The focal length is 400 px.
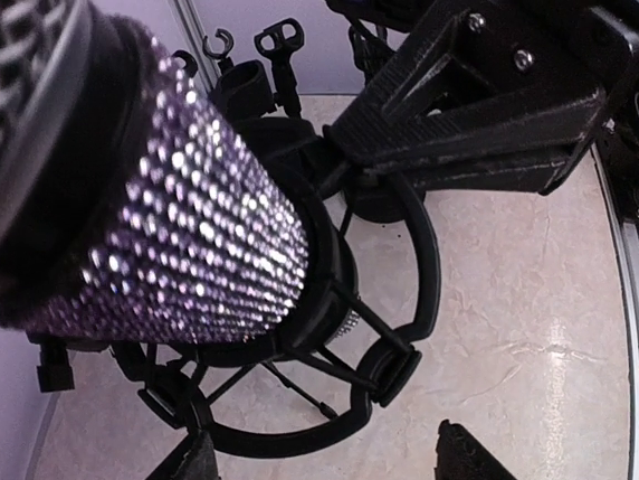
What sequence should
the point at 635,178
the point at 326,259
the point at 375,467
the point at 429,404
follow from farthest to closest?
1. the point at 635,178
2. the point at 429,404
3. the point at 375,467
4. the point at 326,259

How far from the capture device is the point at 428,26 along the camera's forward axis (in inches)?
4.38

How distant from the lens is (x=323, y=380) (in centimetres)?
40.2

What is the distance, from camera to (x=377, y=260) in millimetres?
477

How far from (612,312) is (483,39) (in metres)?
0.42

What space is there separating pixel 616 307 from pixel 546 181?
1.239ft

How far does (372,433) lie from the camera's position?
1.183ft

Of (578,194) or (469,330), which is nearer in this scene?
(469,330)

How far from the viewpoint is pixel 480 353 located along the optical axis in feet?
1.27

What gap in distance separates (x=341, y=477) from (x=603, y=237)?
43.9cm

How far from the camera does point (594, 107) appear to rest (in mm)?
93

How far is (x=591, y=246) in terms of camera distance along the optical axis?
1.408 feet

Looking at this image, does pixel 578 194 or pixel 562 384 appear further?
pixel 578 194

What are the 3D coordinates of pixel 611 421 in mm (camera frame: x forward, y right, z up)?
(308, 311, -190)

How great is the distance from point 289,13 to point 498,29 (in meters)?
0.65

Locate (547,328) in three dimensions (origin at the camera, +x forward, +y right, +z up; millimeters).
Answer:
(385, 256, -97)

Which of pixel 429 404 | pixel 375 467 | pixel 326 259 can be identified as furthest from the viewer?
pixel 429 404

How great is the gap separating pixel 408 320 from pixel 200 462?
0.37 m

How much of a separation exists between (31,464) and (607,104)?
26.32 inches

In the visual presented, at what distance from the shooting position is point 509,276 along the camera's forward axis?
43.0 centimetres

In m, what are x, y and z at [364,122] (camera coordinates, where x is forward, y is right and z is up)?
(0.106, 0.012, 0.032)

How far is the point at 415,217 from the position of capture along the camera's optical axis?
4.24 inches

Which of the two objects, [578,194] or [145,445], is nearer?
[145,445]
